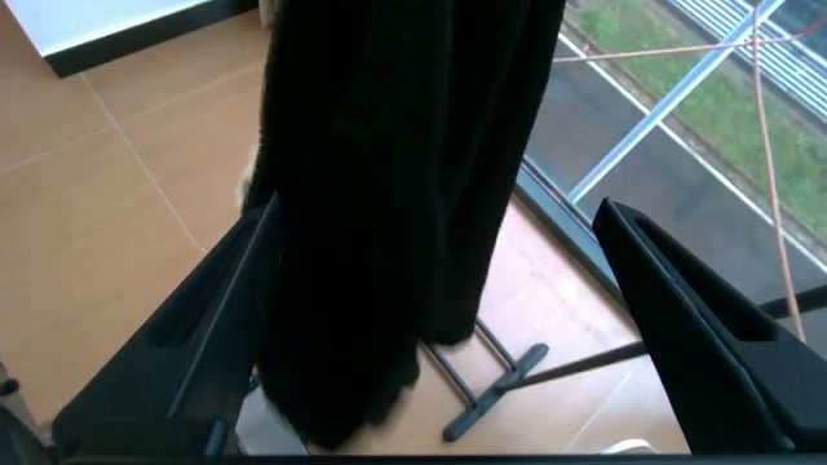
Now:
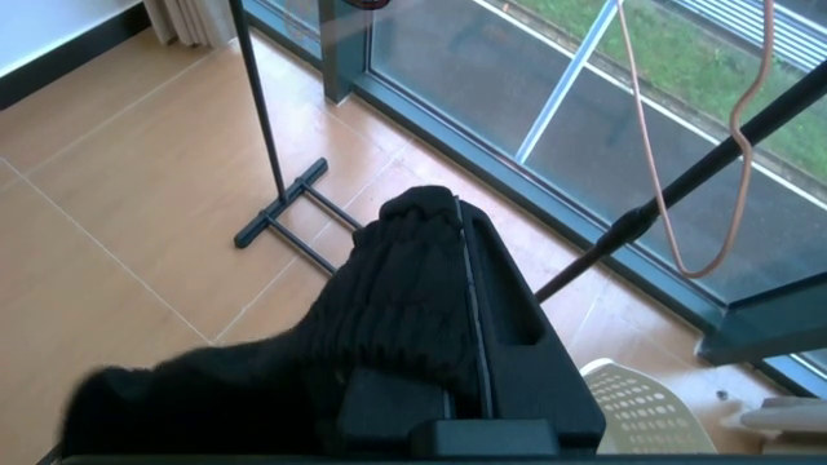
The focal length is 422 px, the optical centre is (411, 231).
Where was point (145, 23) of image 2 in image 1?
[252, 4]
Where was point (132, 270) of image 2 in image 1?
[192, 235]
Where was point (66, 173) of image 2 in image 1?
[154, 130]
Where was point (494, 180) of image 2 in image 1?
[556, 226]
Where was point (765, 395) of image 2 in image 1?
out of view
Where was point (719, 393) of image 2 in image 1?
out of view
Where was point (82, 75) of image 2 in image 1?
[187, 41]
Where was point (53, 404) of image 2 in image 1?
[97, 344]
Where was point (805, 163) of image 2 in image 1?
out of view
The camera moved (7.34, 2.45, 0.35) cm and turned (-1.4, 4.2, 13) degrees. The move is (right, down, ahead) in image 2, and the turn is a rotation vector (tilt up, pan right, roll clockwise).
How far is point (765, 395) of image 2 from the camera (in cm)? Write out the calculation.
In image 1: out of view, so can't triangulate
Depth ≈ 115.7 cm
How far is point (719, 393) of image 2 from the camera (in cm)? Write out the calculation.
In image 1: out of view, so can't triangulate
Depth ≈ 115.1 cm
